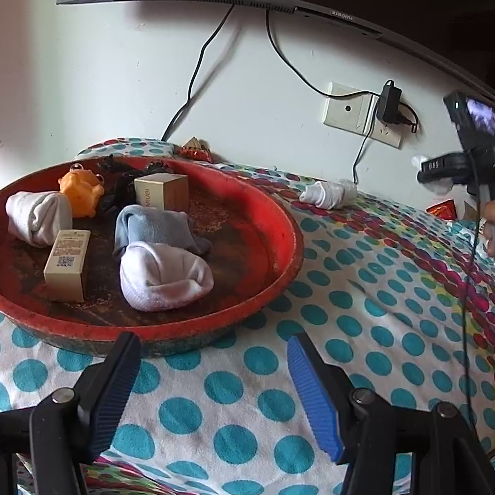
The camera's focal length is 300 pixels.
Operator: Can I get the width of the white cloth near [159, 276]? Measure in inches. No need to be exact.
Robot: Probably around 2 in.
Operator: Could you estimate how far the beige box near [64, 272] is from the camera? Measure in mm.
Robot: Estimated at 198 mm.
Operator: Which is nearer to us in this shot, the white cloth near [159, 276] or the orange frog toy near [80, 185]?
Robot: It looks like the white cloth is nearer.
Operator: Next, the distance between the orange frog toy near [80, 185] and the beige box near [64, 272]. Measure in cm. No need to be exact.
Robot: It's about 13 cm.
